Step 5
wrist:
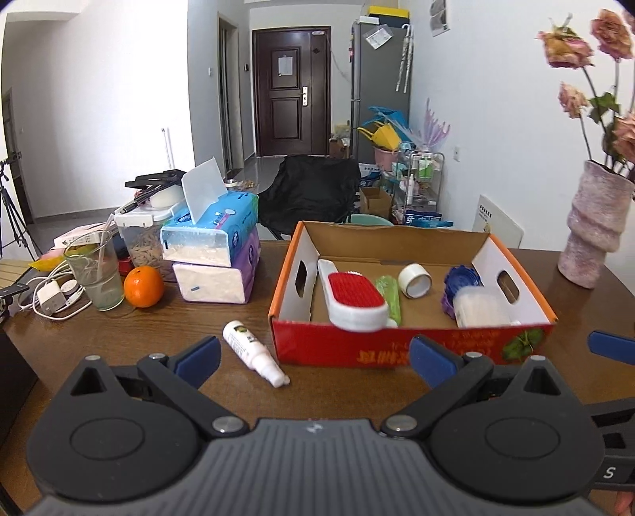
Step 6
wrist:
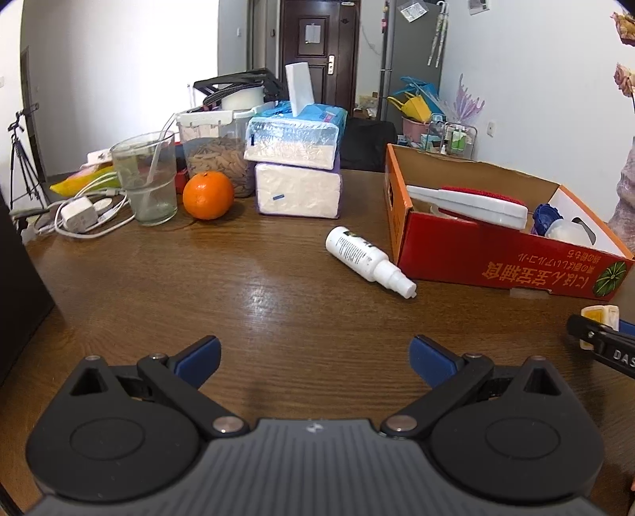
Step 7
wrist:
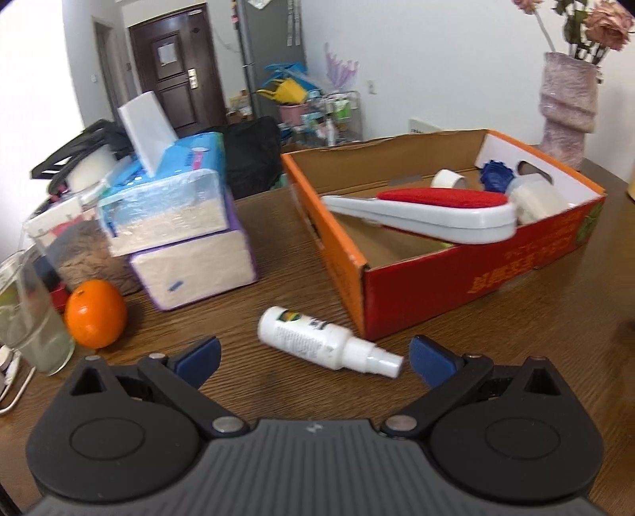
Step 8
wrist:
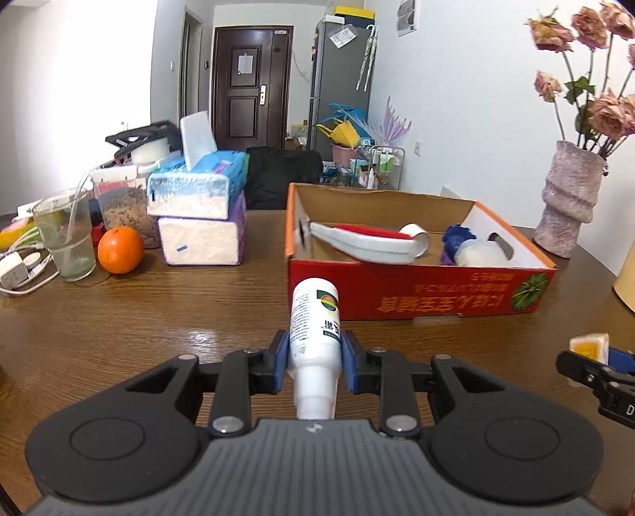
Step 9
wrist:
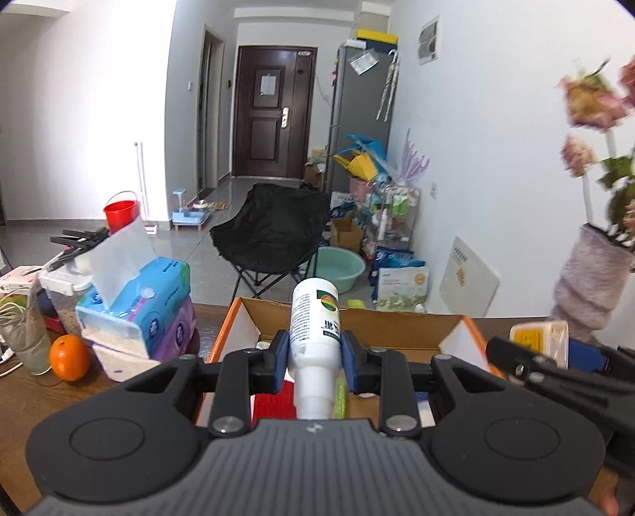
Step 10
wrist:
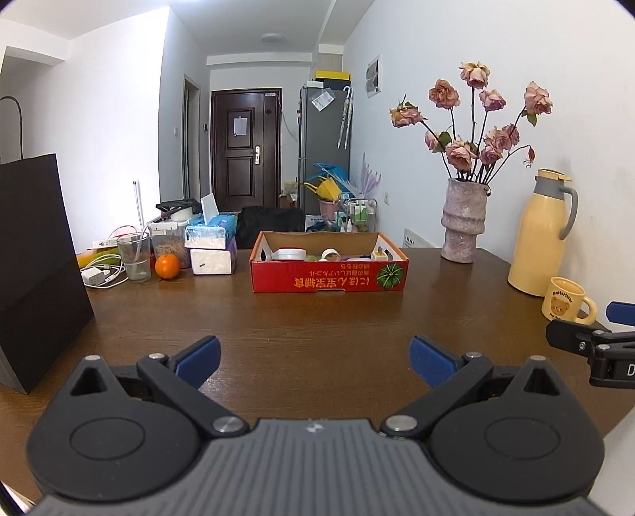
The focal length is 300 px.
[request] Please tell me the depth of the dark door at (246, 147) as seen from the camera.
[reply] ~462.1 centimeters
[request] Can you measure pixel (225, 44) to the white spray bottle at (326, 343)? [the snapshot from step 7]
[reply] ~460.9 centimeters
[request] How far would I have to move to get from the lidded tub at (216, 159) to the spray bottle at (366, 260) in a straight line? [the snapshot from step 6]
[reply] ~25.2 centimeters
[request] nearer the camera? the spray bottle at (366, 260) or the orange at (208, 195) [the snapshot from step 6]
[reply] the spray bottle
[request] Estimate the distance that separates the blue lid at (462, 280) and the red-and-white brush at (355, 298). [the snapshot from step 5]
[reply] ~19.1 centimeters
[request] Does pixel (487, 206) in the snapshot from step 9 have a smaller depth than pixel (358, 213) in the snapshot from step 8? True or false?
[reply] false
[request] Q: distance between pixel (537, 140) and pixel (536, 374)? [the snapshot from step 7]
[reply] ~101.1 centimeters
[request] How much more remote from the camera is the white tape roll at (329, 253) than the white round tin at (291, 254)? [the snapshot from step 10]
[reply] ~16.0 centimeters
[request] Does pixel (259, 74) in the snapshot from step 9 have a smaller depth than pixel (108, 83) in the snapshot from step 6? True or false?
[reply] false
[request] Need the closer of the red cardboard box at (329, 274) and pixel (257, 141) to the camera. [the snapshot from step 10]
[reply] the red cardboard box at (329, 274)
